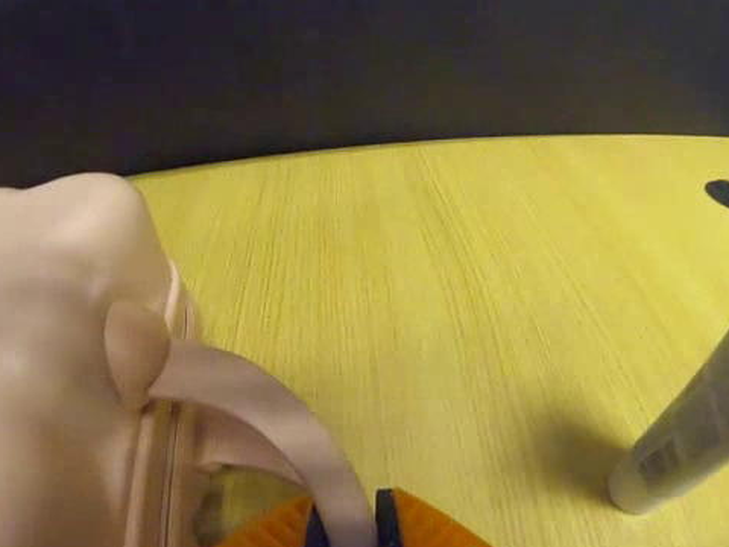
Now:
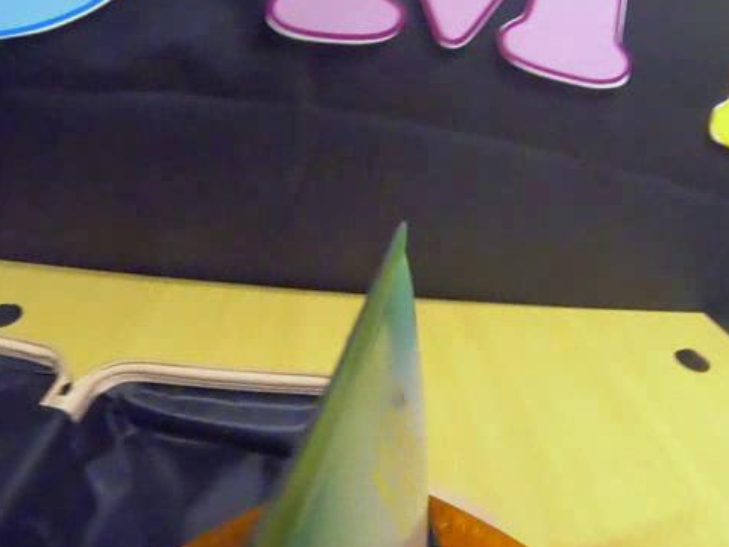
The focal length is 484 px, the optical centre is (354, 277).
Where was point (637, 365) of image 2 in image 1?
[657, 205]
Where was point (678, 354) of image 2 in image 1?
[711, 188]
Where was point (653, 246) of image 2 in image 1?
[646, 46]
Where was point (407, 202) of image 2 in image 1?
[278, 32]
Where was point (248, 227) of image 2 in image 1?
[103, 112]
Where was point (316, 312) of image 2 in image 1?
[215, 190]
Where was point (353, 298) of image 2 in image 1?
[262, 163]
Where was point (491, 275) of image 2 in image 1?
[430, 108]
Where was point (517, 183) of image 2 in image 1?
out of view
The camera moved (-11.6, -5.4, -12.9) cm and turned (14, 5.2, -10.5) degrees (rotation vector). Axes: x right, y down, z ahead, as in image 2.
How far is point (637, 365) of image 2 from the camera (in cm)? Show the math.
Same point in image 1: (657, 205)
Lens distortion: too large to triangulate
Depth: about 50.6 cm
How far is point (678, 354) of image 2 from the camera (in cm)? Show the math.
Same point in image 1: (711, 188)
Lens distortion: too large to triangulate
Depth: about 52.9 cm
